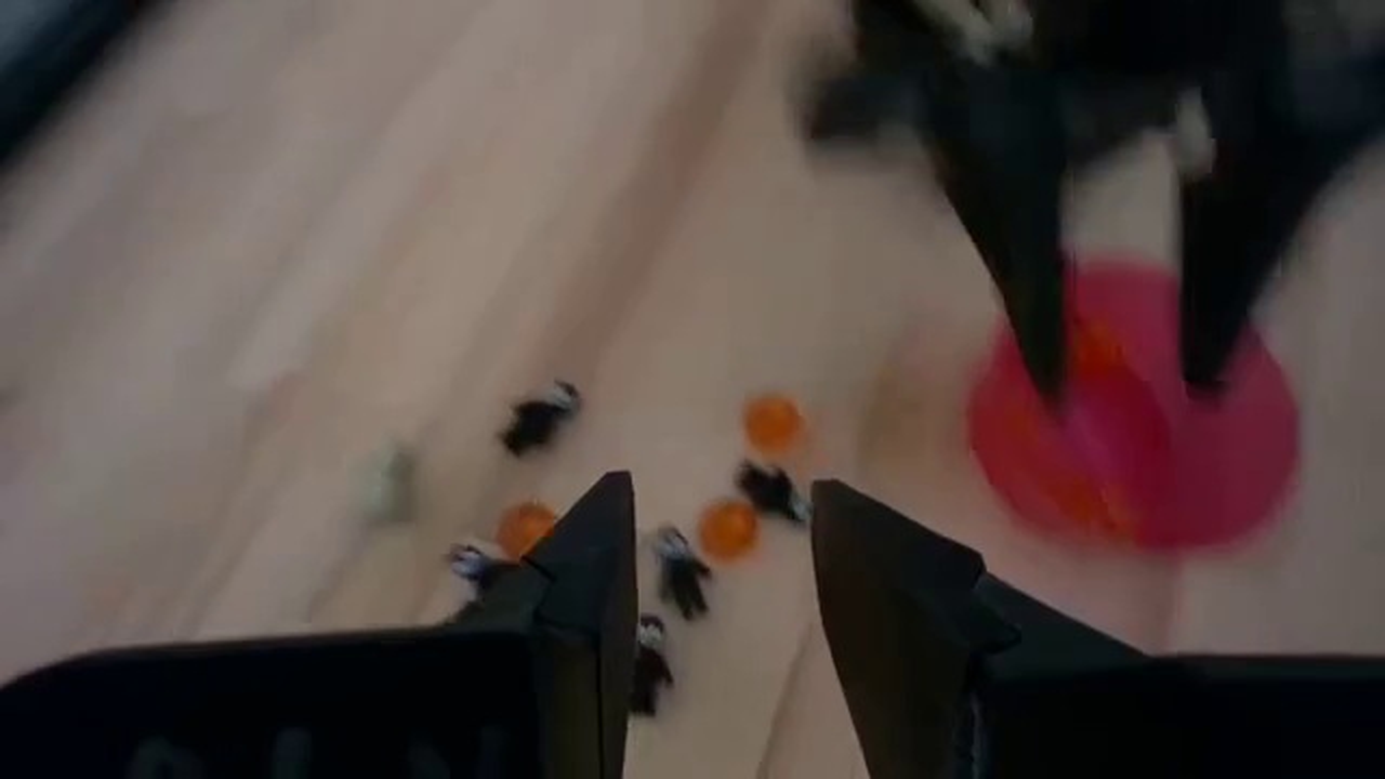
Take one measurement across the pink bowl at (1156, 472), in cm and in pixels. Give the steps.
True span ~ 13.8 cm
Edges: (994, 350), (1287, 485)
Span in the image = sqrt((1287 - 994)**2 + (485 - 350)**2) = 323 px
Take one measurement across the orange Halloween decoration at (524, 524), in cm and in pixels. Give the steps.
True span ~ 2.2 cm
Edges: (500, 547), (545, 506)
Span in the image = sqrt((545 - 500)**2 + (547 - 506)**2) = 61 px
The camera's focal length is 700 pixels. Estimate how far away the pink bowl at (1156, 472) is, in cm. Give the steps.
Depth = focal length * true span / span in the image = 700 * 13.8 / 323 = 29.9 cm
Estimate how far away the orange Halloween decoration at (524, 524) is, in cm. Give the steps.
Depth = focal length * true span / span in the image = 700 * 2.2 / 61 = 25.2 cm
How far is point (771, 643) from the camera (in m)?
0.264
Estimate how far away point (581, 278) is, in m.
0.309
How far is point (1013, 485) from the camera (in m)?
0.290
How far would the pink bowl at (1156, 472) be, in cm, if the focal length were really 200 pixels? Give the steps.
Depth = focal length * true span / span in the image = 200 * 13.8 / 323 = 8.5 cm
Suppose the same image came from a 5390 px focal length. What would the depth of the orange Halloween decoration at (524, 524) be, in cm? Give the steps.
Depth = focal length * true span / span in the image = 5390 * 2.2 / 61 = 194.4 cm
